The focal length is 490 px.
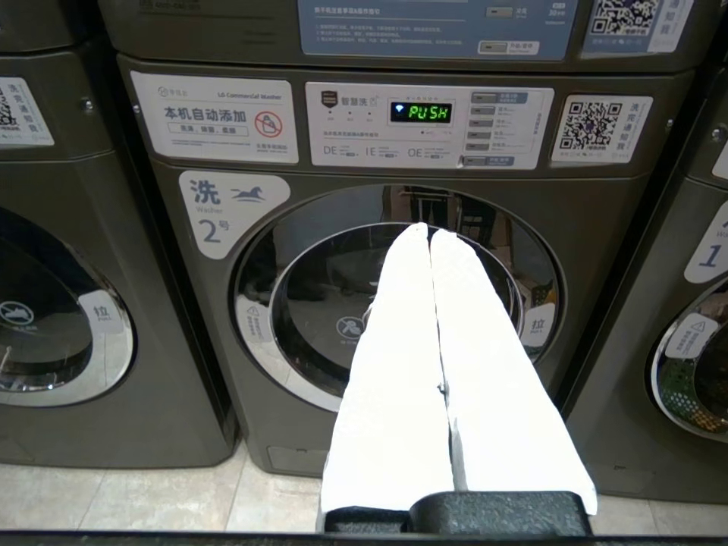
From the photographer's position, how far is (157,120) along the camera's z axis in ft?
2.033

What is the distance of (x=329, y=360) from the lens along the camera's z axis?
921 mm

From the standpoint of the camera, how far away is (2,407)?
1075 millimetres

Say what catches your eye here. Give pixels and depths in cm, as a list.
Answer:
- tiled floor (124, 500): 120.8 cm

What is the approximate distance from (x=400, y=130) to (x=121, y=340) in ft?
2.108

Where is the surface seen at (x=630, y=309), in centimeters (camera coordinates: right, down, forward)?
(43.7, 6.0, 80.1)

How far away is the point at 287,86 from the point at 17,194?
0.429 meters

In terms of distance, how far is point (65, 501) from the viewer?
1.211m

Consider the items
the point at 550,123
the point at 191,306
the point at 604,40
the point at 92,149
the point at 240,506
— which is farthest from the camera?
the point at 240,506

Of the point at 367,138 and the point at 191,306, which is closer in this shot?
the point at 367,138

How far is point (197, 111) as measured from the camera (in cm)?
60.3

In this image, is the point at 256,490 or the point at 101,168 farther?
the point at 256,490

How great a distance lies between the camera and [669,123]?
1.985 ft

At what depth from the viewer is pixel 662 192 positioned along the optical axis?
0.682 m

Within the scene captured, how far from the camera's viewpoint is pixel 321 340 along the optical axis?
0.885m

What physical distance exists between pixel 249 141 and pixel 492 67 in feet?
0.981

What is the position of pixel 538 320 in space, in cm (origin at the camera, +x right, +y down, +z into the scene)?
(29.0, 7.9, 82.2)

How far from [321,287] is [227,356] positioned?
0.853ft
